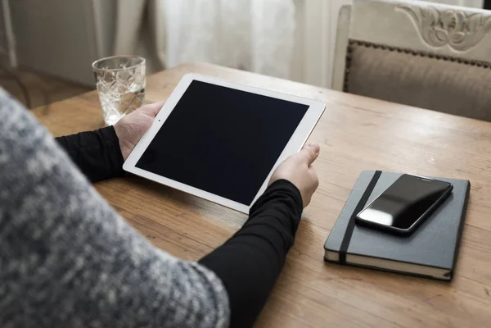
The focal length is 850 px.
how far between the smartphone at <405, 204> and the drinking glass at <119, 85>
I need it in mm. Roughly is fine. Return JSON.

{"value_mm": 506}

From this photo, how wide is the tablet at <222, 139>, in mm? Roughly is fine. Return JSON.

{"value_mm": 174}

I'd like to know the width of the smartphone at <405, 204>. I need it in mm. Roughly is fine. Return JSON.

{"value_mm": 62}

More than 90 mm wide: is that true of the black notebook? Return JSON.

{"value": true}

